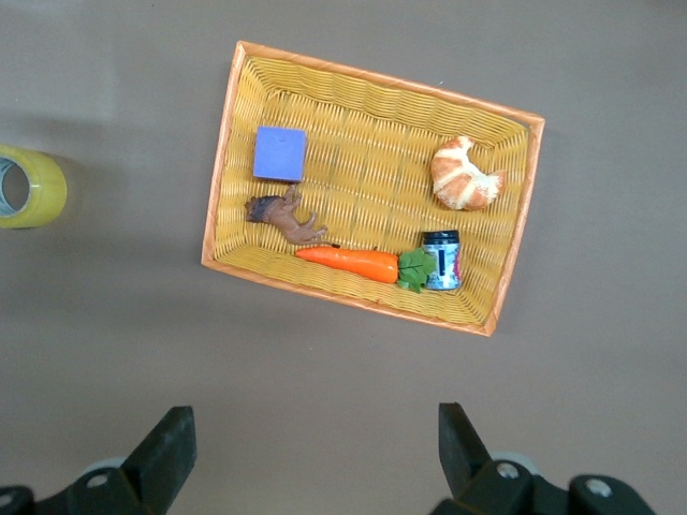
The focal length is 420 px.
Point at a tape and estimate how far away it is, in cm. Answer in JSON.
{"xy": [46, 197], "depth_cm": 55.5}
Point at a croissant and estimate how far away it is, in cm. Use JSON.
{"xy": [462, 187], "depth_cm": 53.1}
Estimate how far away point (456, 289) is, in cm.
59.1
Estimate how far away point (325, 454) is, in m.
0.618
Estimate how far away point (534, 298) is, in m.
0.595
